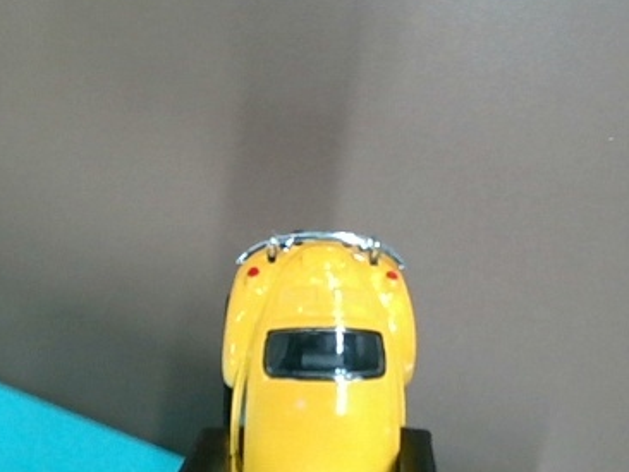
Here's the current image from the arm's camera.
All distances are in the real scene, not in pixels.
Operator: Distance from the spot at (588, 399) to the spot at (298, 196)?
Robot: 16.7 centimetres.
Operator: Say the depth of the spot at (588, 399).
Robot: 30.6 centimetres.
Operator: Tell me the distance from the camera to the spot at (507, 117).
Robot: 29.1 centimetres.
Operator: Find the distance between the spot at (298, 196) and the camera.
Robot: 29.6 centimetres.
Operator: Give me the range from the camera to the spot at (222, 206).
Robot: 29.7 centimetres.
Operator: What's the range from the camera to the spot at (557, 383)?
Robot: 30.5 centimetres.
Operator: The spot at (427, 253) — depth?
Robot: 29.8 centimetres.
